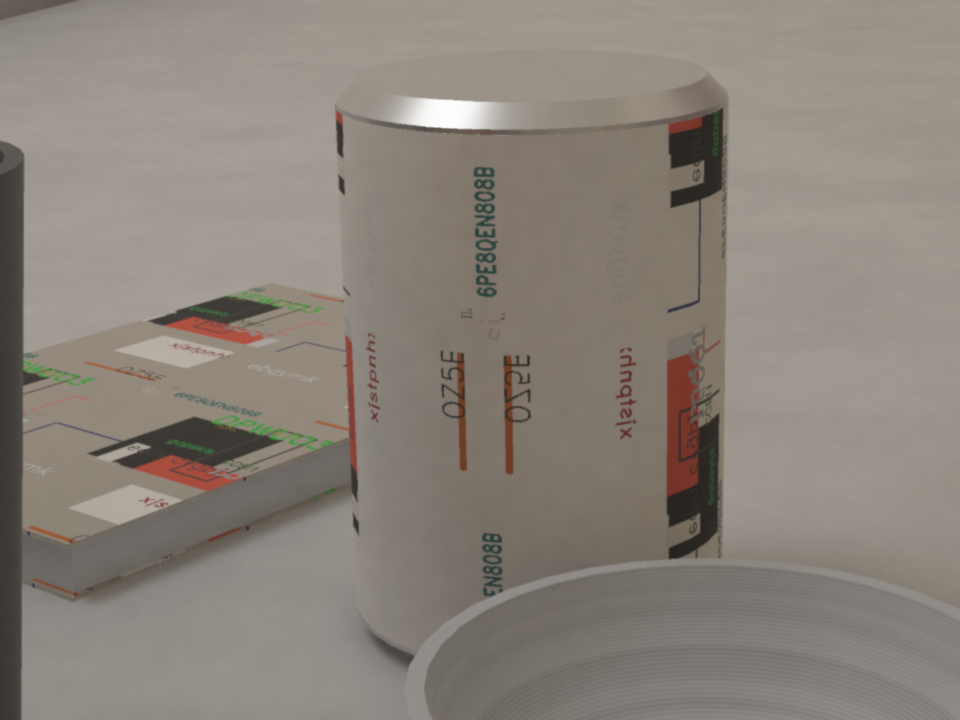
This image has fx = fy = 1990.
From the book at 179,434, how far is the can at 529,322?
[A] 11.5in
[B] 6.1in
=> B
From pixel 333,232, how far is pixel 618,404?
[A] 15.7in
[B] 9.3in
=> A
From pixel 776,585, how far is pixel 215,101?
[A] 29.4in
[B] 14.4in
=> A
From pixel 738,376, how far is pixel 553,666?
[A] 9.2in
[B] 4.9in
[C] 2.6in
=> A
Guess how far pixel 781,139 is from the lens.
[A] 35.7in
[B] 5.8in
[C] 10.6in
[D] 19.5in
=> A
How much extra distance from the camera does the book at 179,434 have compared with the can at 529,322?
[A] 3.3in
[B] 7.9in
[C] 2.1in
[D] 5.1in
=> D
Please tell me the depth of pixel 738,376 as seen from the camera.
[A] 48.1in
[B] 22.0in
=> B
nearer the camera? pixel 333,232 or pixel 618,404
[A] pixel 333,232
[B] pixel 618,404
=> B
